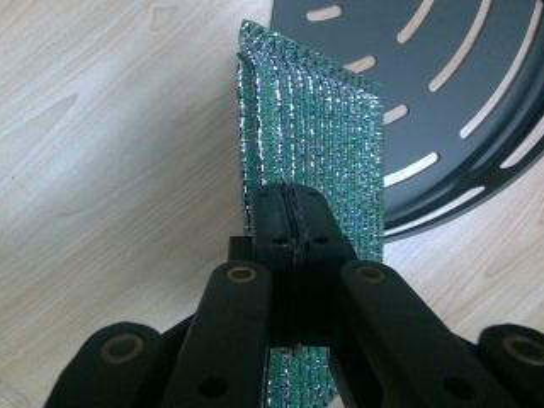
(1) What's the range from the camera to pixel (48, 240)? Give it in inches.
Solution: The depth is 8.7 in.
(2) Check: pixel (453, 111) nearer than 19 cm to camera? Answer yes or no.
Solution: No
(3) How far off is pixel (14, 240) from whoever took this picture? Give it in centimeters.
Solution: Around 21.8 cm.
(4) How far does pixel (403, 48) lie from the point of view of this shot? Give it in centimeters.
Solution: Roughly 25.9 cm from the viewpoint.
